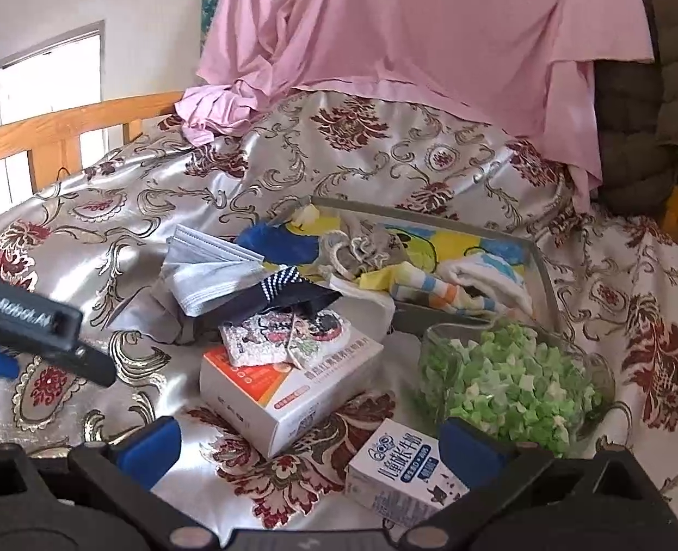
Taking depth into account, the pink sheet at [414, 43] and the grey tray at [542, 277] are 81.5 centimeters apart.
The distance from the camera to the wooden bed rail at [50, 135] is 53.6 centimeters.
Looking through the camera, the dark striped sock at [284, 293] is about 30.9 centimeters away.
In this image, the depth of the small milk carton at [409, 473] is roughly 22.3 centimeters.
The z-distance from the camera to the pink sheet at [414, 43] is 96.9 centimeters.
Comparing the small printed pouch at [289, 337] and the grey tray at [542, 277], the smaller distance from the camera belongs to the small printed pouch.
The distance from the camera to the point at [193, 111] is 82.8 centimeters.
